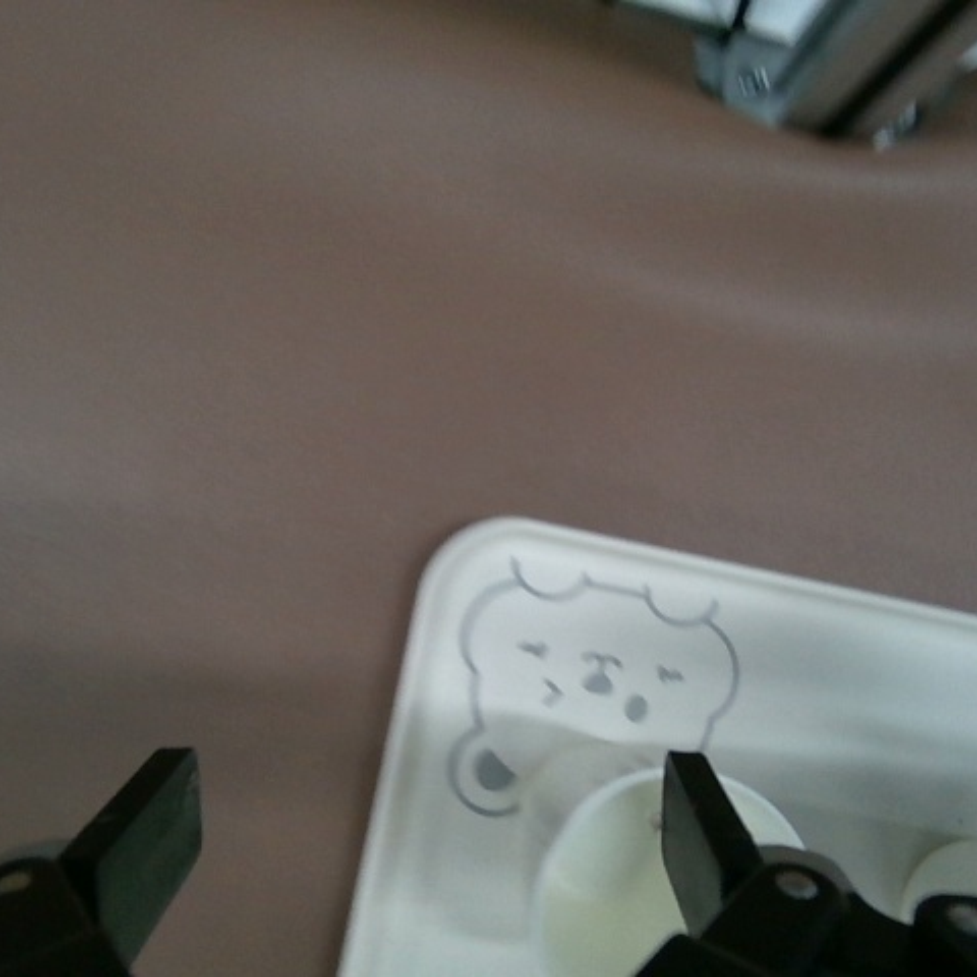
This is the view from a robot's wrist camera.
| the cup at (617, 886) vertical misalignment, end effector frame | 4.1 cm down. |
